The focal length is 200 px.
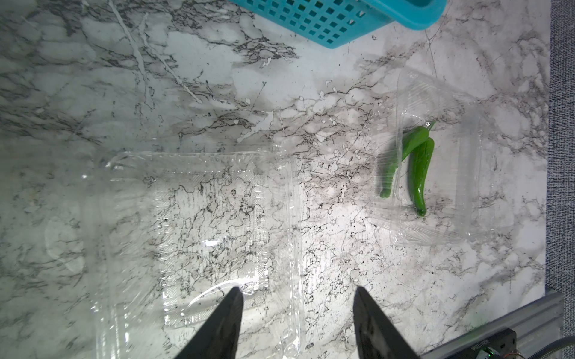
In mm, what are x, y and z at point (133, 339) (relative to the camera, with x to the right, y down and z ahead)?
(-138, 127, 173)

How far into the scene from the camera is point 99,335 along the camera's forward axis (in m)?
0.165

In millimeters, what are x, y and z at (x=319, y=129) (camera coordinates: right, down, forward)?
(30, -56, 228)

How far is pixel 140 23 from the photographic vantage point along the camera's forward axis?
16.6 cm

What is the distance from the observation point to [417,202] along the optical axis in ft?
0.903

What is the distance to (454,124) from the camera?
30.7 centimetres

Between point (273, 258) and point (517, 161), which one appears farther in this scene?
point (517, 161)

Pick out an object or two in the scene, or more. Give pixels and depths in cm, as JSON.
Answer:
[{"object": "container", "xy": [460, 192], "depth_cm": 31.7}]

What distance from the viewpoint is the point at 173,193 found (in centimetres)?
18.0

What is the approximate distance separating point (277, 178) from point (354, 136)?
0.108m

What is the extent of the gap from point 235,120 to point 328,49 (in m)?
0.132

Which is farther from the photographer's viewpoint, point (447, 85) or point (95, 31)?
point (447, 85)

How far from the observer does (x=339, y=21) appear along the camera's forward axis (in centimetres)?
17.0

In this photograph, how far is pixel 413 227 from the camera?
283 millimetres

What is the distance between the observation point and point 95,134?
0.160m

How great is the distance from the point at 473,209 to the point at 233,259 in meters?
0.380

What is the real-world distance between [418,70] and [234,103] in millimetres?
254

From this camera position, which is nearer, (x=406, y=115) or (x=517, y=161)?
(x=406, y=115)
